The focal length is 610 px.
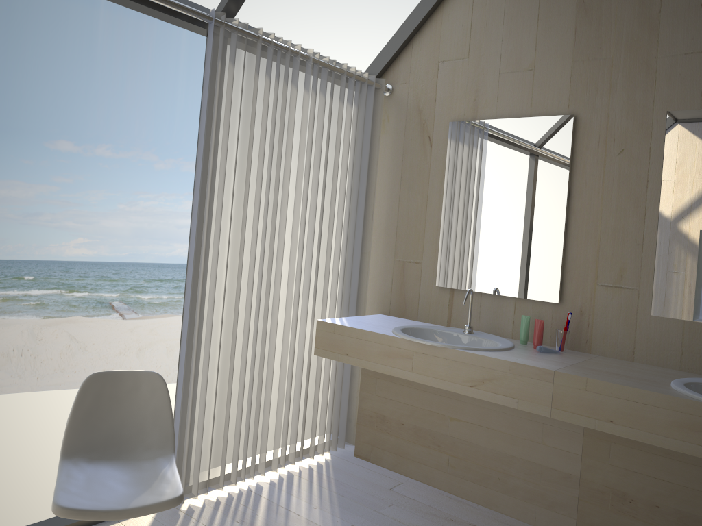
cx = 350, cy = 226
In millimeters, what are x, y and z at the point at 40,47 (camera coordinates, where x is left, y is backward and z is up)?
(5822, -11365, 3356)

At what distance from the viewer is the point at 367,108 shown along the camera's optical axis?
3.37 metres

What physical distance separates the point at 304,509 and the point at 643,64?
243cm

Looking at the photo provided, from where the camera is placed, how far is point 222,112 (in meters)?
2.61

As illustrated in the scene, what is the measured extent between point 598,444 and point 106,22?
12195 millimetres

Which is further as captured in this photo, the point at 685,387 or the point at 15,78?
the point at 15,78

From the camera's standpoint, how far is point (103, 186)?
12.1 m

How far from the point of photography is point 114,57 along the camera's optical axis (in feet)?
39.7

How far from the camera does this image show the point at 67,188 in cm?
1174

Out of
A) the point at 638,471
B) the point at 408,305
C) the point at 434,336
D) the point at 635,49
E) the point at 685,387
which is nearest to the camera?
the point at 685,387

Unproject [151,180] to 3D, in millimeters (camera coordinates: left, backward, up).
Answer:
(4141, -12574, 957)

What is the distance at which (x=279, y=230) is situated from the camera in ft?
9.52

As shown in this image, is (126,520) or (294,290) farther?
(294,290)

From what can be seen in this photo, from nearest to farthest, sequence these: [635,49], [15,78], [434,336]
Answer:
[635,49] < [434,336] < [15,78]

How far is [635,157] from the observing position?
2625mm

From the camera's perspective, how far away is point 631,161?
8.64 ft

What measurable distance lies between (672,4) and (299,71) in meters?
1.67

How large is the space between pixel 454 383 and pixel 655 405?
76 centimetres

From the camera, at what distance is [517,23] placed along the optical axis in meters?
3.01

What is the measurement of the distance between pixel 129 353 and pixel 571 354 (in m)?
11.5

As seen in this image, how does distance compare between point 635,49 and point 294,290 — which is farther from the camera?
point 294,290

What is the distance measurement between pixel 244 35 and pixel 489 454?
2206 millimetres

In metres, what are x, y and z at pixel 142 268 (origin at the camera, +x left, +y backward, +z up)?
(4.32, -12.55, -0.87)
